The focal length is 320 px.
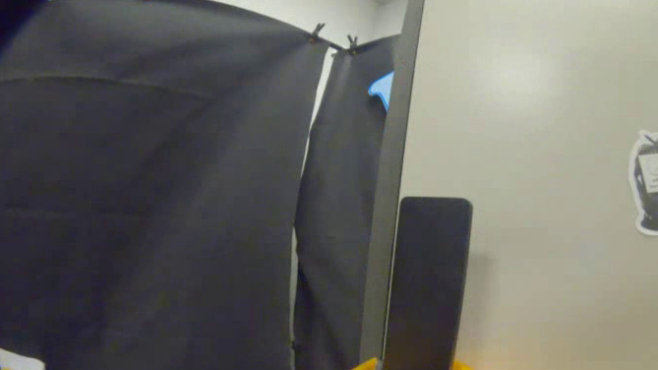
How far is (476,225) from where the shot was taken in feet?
0.45

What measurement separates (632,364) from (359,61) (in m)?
1.23

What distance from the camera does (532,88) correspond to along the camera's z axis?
0.14 metres

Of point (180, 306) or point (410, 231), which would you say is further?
point (180, 306)

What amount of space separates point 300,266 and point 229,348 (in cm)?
38.2

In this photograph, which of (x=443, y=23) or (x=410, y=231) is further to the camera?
(x=443, y=23)

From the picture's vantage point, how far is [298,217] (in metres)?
1.06

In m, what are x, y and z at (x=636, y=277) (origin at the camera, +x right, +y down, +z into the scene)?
(0.125, 0.037, 0.077)

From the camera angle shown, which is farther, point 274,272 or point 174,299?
point 274,272

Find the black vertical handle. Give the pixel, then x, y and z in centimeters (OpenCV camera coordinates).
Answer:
[421,304], at (3.4, 5.1, 10.7)

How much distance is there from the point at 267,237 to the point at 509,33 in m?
0.91

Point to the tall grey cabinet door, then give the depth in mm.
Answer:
(613, 295), 83 mm

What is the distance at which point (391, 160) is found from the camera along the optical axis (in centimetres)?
18.4

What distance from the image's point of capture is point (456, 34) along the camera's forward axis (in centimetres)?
17.9

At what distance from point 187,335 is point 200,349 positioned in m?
0.07

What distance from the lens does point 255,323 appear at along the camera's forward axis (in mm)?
857

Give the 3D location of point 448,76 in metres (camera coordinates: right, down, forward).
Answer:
(0.068, -0.079, 0.174)

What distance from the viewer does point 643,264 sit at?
3.01 inches

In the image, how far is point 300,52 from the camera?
1.08m
